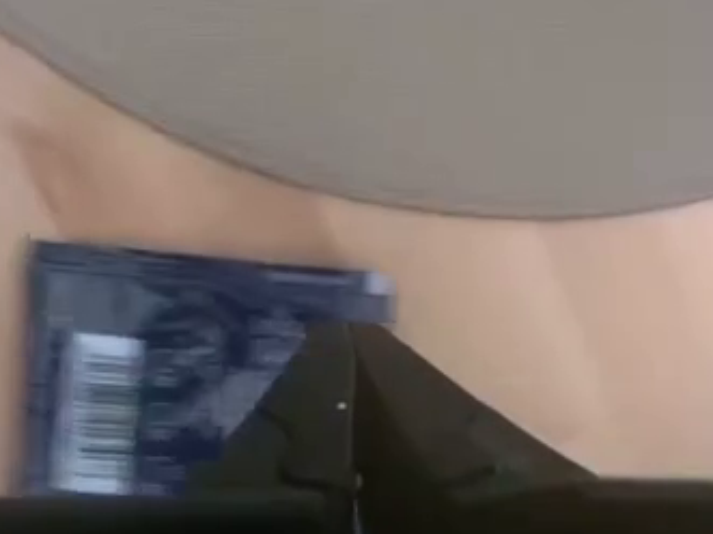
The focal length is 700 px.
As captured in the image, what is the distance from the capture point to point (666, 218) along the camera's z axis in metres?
0.170

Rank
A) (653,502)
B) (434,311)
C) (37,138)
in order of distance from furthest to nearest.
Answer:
(434,311)
(37,138)
(653,502)

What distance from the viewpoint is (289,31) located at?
142 mm

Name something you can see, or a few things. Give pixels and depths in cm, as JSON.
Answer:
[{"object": "navy sachet", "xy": [164, 369], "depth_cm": 14.2}]

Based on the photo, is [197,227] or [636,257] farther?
[636,257]

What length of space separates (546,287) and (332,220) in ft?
0.170

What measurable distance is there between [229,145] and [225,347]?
0.138 feet

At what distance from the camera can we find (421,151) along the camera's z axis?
0.152 m

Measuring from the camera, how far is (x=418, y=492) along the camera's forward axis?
0.069 meters

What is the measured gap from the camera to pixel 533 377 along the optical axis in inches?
6.52

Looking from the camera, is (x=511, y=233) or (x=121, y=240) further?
(x=511, y=233)

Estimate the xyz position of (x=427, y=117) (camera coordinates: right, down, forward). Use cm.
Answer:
(1.5, -3.2, 15.2)

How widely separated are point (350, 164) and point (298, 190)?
0.040 ft

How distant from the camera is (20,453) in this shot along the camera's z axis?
0.136 m

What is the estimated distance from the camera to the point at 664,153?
0.547 feet

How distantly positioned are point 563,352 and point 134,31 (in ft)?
0.386

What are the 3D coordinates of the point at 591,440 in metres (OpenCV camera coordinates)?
(0.054, 0.040, 0.171)

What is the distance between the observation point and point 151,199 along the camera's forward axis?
0.459 ft
